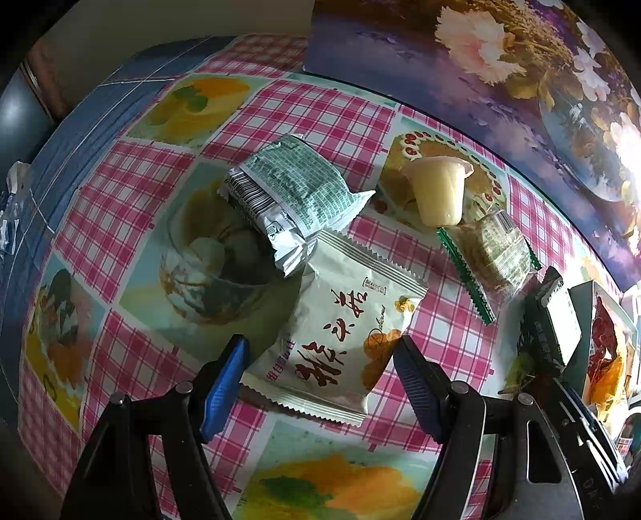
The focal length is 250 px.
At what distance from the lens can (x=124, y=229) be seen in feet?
0.437

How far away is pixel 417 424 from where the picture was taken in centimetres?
11.4

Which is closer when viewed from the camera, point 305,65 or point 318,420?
point 318,420

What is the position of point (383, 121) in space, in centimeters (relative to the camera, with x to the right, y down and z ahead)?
(5.4, -12.9, 17.2)

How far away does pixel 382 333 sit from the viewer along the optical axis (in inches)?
4.27

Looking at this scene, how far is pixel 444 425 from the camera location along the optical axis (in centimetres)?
6.0

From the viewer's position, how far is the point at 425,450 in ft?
0.358

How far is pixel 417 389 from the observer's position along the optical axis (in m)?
0.083

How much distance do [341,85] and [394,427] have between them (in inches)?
10.97

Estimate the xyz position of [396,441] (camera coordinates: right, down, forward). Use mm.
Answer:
(43, 94, 111)

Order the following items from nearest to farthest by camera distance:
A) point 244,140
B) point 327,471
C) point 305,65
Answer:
point 327,471 < point 244,140 < point 305,65

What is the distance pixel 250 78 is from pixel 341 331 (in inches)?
9.95

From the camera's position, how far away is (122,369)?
10.9cm

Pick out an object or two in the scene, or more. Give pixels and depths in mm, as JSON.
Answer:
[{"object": "pale jelly cup", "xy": [438, 192], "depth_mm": 122}, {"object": "grey-green printed pouch", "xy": [292, 196], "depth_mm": 115}, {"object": "checked table", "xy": [332, 116], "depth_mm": 170}]

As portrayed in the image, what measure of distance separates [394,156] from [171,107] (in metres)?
0.218

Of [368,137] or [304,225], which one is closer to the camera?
[304,225]

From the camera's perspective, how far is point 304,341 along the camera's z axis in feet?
0.347

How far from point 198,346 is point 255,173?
0.321 feet
